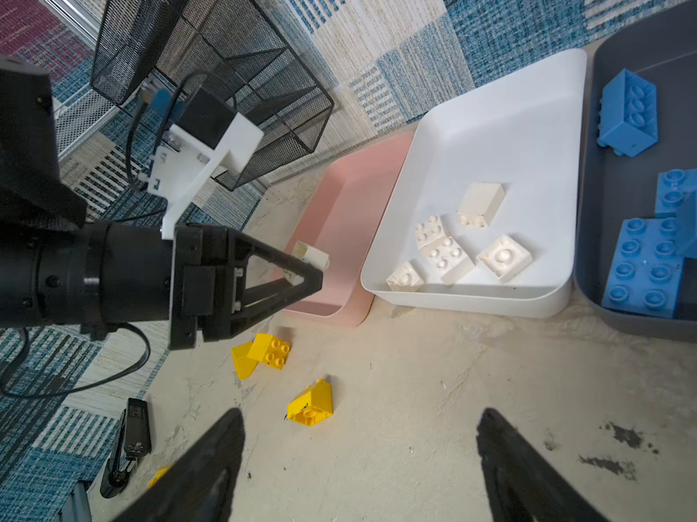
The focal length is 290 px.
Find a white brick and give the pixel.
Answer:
(310,258)

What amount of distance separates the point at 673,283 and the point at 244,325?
0.839 ft

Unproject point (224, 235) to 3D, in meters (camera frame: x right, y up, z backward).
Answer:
(-0.075, 0.014, -0.183)

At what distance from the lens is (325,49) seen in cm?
49.8

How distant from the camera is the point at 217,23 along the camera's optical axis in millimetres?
527

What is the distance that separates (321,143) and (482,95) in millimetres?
397

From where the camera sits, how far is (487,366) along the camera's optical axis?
221mm

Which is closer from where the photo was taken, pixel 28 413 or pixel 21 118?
pixel 21 118

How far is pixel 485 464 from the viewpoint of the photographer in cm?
8.8

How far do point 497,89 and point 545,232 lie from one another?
196 mm

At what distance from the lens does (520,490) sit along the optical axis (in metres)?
0.07

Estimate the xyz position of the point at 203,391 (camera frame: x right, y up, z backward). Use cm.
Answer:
(-22.7, -19.2, -47.6)

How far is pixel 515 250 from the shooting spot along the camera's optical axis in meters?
0.25

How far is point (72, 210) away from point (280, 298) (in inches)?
4.77

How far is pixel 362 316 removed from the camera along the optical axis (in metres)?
0.33

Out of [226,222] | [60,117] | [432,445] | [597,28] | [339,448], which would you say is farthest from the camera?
[226,222]

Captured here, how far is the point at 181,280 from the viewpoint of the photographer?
6.47 inches

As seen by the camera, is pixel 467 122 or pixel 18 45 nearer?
pixel 467 122
